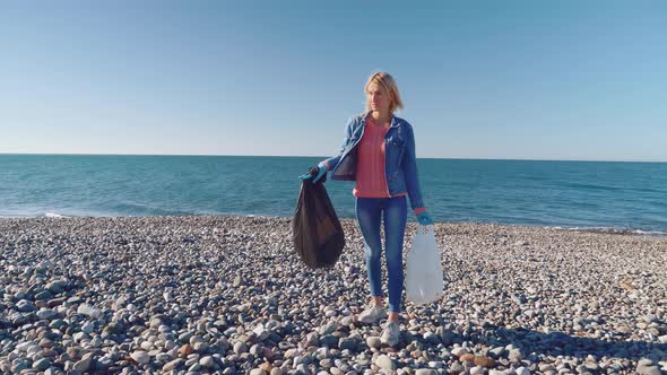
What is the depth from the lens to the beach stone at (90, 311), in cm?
441.0
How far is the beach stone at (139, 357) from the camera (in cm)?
335.9
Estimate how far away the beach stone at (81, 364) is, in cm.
316.2
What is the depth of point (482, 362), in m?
3.438
